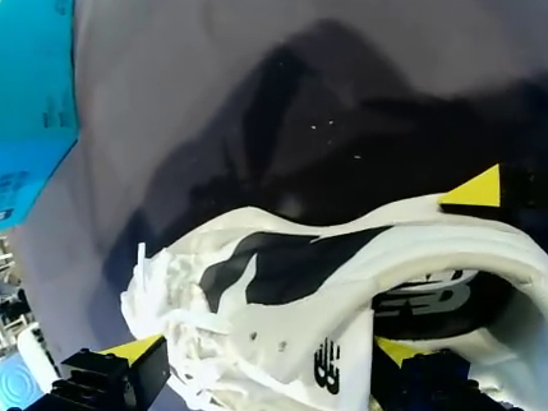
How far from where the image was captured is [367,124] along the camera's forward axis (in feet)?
0.50

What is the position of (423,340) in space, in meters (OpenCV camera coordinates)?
(0.083, 0.071, 0.118)

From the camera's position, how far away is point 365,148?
0.509ft

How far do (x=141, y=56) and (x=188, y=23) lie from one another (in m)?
0.06

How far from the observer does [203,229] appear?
191mm

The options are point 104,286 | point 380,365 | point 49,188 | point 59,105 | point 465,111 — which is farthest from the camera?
point 49,188

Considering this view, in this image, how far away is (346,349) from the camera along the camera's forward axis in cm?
7.9

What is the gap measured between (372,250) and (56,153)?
1.175 feet

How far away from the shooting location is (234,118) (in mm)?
182

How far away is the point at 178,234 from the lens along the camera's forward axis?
21.6 cm

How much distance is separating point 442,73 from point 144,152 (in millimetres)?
235

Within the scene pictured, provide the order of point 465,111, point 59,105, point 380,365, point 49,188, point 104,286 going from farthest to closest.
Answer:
point 49,188
point 104,286
point 59,105
point 465,111
point 380,365

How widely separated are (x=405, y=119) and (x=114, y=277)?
1.041ft

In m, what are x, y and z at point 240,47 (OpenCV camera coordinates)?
(-0.023, -0.116, 0.172)

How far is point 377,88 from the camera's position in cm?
14.6

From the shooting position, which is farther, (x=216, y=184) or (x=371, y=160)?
(x=216, y=184)

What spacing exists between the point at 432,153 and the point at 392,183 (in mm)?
32

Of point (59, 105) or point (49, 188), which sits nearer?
point (59, 105)

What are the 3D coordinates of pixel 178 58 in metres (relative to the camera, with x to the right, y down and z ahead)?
(-0.077, -0.125, 0.191)

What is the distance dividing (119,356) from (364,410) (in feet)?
0.29

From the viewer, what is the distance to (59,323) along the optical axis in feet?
1.27

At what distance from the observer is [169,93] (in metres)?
0.20
